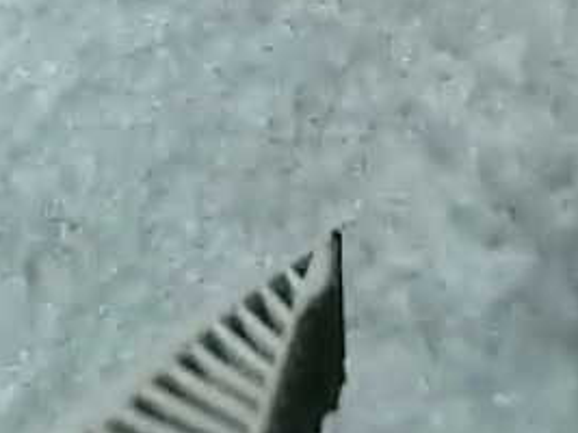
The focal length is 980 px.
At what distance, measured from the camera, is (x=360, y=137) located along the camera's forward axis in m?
0.22

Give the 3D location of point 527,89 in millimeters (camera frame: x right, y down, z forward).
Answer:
(52, -27, 208)

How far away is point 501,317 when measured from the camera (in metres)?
0.19

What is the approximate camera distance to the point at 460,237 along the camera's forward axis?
20.3cm

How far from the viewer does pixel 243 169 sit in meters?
0.23

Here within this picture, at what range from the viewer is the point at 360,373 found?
20.2 cm

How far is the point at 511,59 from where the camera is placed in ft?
0.69

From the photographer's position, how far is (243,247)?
0.22 meters

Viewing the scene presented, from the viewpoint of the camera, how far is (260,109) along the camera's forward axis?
0.23 metres

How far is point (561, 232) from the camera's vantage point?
196 mm

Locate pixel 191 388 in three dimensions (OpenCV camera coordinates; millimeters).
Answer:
(-9, 17, 102)

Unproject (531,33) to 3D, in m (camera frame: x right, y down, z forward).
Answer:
(0.054, -0.041, 0.212)
